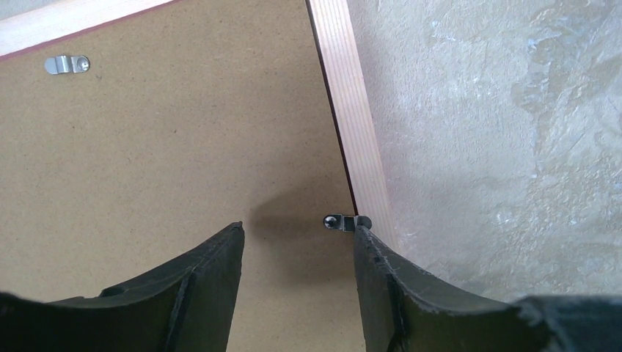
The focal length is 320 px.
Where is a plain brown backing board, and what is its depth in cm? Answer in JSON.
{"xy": [163, 146], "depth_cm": 15.9}
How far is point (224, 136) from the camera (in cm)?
15.6
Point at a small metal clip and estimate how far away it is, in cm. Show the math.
Pixel: (63, 64)
Edge pixels: (44, 65), (88, 62)
Size in the image = sqrt((88 - 44)^2 + (65 - 62)^2) = 44 px
Physical size: about 2.2 cm
Distance from the camera = focal length * physical size / size in the image = 320 * 2.2 / 44 = 16.0 cm
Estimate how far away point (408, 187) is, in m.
0.163
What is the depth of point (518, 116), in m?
0.150
